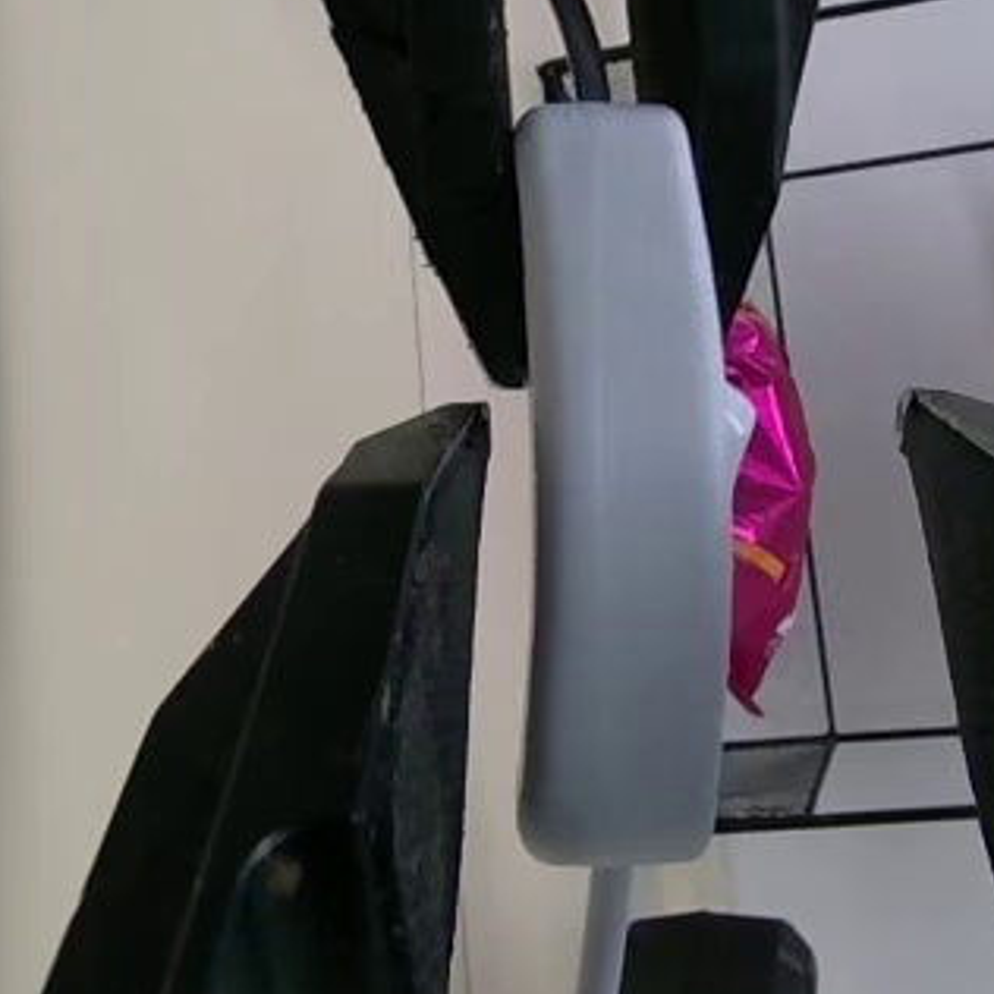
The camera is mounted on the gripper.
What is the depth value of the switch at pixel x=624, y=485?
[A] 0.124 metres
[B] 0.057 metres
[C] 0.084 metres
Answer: C
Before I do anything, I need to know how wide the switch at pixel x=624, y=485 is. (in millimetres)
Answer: 13 millimetres
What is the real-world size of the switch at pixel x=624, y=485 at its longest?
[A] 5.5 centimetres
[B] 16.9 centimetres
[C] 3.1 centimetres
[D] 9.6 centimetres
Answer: A
